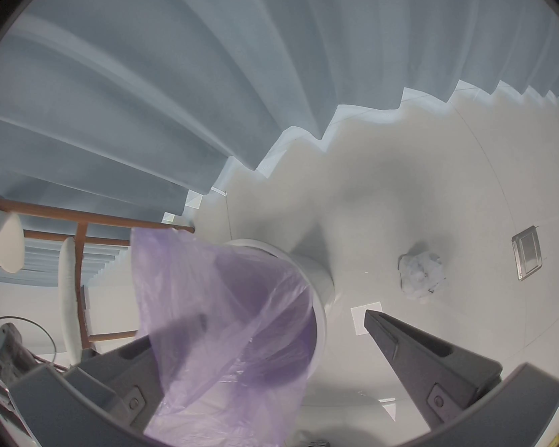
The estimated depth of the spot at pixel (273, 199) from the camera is 0.50 m.
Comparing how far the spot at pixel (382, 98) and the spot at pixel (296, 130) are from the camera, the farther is the spot at pixel (296, 130).
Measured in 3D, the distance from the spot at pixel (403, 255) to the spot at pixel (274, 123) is 0.47 m.
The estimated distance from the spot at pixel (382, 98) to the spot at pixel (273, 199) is 0.40 m.
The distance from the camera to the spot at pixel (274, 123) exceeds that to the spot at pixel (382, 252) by 0.09 m.
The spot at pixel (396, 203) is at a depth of 0.36 m.
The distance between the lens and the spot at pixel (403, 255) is 0.33 m.
